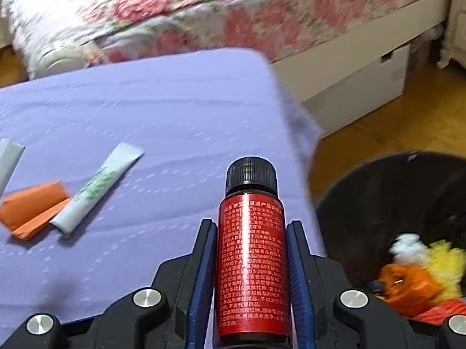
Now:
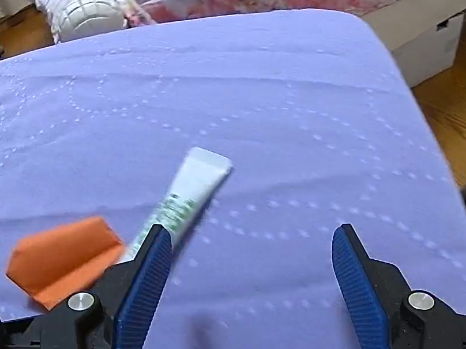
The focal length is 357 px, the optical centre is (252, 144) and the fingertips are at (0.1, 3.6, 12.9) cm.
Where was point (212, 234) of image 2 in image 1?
[123, 192]
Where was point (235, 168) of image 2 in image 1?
[145, 153]
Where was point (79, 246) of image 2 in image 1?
[44, 199]
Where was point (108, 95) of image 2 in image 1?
[70, 114]
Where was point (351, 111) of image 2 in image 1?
[229, 116]
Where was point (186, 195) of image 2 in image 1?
[111, 168]
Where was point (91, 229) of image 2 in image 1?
[51, 189]
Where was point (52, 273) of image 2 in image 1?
[26, 215]
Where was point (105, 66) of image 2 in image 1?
[69, 95]
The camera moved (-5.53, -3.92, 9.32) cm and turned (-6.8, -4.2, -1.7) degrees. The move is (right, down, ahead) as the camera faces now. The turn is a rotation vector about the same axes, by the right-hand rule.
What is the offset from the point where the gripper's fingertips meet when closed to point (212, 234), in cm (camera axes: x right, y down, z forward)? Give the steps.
In image 1: (123, 192)
Lens distortion: small
Without the rotation = (123, 192) rotated by (6.8, 4.2, 1.7) degrees = (152, 145)
Disparity in y = 145 - 234 = -89 px
Pixels from centre = 145 - 144 = 1 px
Depth = (focal length * move down - pixels from centre * move ahead) / disparity = (357 * (-3.92) - 1 * 9.32) / (-89) = (-1399.44 - 9.32) / (-89) = -1408.76 / (-89) = 15.8 cm
Right of the camera: about -1.9 cm
Down from the camera: about 4.1 cm
Offset = (right, down, depth) - fingertips = (-1.9, 4.1, 15.8) - (0.1, 3.6, 12.9) = (-2.0, 0.5, 2.9) cm
Is that point where the fingertips would close? no
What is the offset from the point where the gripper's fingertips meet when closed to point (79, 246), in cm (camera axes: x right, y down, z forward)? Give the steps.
In image 1: (44, 199)
Lens distortion: large, but it mostly cancels out here
Without the rotation = (44, 199) rotated by (6.8, 4.2, 1.7) degrees = (79, 149)
Disparity in y = 149 - 246 = -97 px
Pixels from centre = 149 - 144 = 5 px
Depth = (focal length * move down - pixels from centre * move ahead) / disparity = (357 * (-3.92) - 5 * 9.32) / (-97) = (-1399.44 - 46.6) / (-97) = -1446.04 / (-97) = 14.9 cm
Right of the camera: about -8.2 cm
Down from the camera: about 4.8 cm
Offset = (right, down, depth) - fingertips = (-8.2, 4.8, 14.9) - (0.1, 3.6, 12.9) = (-8.3, 1.2, 2.0) cm
Is that point where the fingertips would close? no
